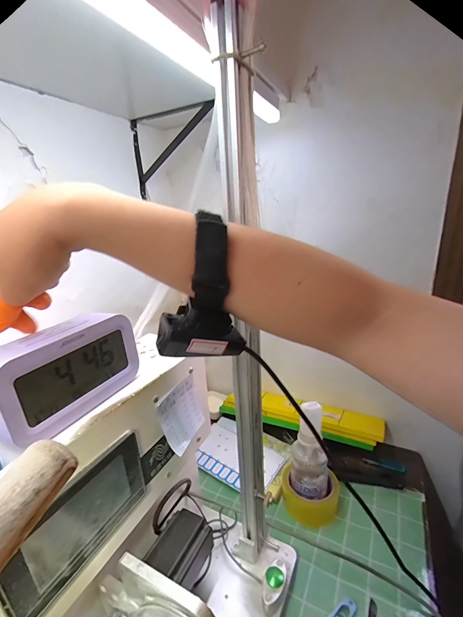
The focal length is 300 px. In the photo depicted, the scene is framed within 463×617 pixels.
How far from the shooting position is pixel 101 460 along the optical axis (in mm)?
269

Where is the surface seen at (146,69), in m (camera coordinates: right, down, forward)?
(-0.151, -0.422, 0.548)

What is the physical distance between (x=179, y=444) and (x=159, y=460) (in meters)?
0.028

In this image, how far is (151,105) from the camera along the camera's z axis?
0.589 m

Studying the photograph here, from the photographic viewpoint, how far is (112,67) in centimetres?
55.2

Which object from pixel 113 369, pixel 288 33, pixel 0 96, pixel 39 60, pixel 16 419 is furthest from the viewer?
pixel 288 33

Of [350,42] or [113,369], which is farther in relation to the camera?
[350,42]

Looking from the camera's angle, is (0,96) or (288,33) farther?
(288,33)

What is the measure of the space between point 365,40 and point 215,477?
0.737 meters

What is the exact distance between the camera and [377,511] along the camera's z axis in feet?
1.730

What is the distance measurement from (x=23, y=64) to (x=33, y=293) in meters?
0.561

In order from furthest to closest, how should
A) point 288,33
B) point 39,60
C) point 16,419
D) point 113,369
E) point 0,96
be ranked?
point 288,33 → point 39,60 → point 0,96 → point 113,369 → point 16,419

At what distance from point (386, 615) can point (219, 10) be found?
2.257ft

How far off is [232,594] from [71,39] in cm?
90.1

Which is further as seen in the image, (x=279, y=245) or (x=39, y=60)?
(x=39, y=60)

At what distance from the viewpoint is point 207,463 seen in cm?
63.1

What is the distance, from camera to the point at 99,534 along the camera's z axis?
27.5 centimetres

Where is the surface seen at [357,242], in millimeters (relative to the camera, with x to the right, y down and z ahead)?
(274, -142, 668)

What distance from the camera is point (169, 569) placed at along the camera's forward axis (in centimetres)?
34.6

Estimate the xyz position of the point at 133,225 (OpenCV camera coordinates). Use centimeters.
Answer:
(-6.7, -5.6, 20.8)

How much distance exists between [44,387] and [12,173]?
0.366m

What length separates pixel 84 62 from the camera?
0.548 meters

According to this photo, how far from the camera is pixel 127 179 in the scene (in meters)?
0.627
